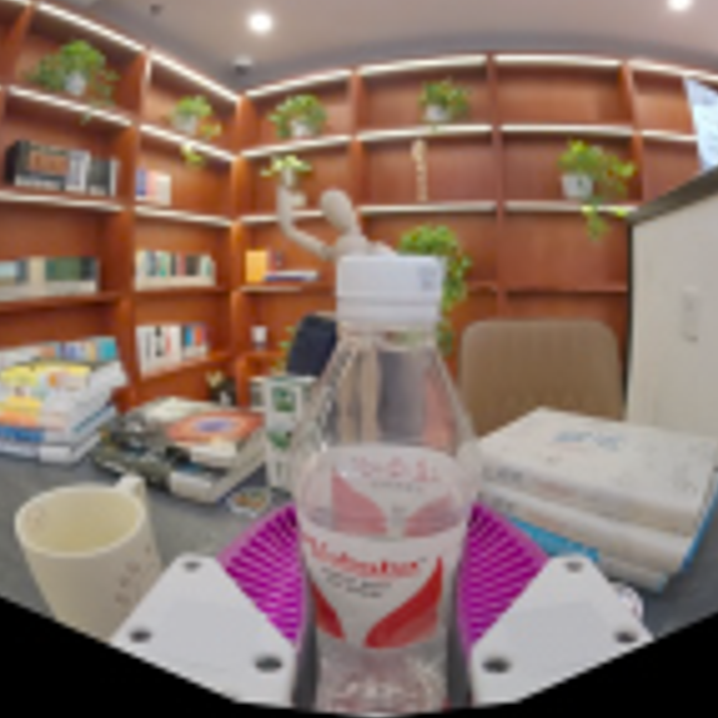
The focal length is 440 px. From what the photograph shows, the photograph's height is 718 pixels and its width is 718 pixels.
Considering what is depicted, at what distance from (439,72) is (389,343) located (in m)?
2.586

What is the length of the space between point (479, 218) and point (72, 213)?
2065mm

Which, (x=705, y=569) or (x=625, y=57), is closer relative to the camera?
(x=705, y=569)

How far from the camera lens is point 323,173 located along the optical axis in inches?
95.92

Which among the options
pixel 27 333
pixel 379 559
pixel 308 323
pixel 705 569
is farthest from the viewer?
pixel 27 333

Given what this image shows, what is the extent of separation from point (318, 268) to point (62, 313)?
57.89 inches

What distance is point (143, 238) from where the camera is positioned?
2077 mm

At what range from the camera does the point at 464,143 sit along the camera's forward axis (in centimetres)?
213.4

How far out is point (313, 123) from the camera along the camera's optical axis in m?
2.248

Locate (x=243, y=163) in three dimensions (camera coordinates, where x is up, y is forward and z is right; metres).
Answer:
(1.200, 2.475, -0.732)

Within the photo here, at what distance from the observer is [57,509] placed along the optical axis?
0.223m

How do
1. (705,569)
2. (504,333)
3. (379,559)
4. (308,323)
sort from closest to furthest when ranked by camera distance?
(379,559), (705,569), (504,333), (308,323)

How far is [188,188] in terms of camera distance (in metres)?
2.335

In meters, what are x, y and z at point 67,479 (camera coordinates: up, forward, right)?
(-0.165, 0.460, -0.378)

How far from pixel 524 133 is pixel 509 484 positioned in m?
2.154

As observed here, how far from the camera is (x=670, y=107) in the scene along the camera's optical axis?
1.684 meters

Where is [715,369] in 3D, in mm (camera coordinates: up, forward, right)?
(-34, 571, 612)

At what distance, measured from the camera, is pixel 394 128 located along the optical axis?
2.112 m

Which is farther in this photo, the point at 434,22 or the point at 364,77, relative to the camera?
the point at 364,77

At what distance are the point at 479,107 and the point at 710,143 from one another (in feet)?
5.948

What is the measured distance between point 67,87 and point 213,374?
6.360 ft

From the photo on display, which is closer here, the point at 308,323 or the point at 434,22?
the point at 308,323

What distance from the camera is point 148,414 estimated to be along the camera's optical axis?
61.3cm
